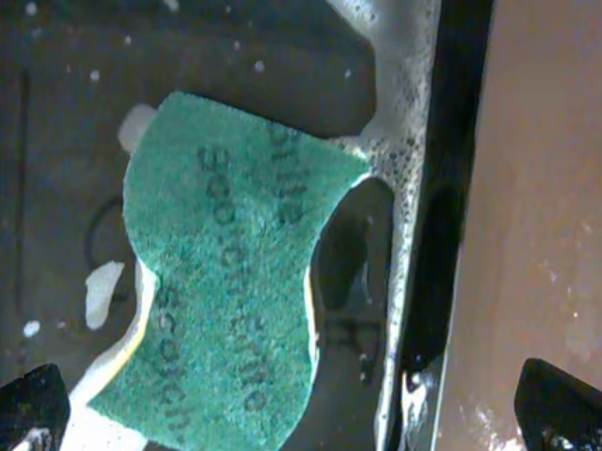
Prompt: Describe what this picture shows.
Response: A green scouring sponge with a curved, narrow-waisted shape lies on a wet, dark surface with soapy suds, beside a brownish area, with dark gripper tips at the lower corners.

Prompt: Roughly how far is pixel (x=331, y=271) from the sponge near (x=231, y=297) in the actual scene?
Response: 4.2 centimetres.

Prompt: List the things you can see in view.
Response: A green scouring sponge, a wet dark surface, soapy suds, a brownish surface and two dark gripper tips.

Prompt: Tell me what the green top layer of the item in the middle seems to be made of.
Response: Rough, fibrous scouring material

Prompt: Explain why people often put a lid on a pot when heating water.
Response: A lid traps heat and steam, so the water boils sooner and uses less energy.

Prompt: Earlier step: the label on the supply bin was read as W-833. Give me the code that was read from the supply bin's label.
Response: W-833

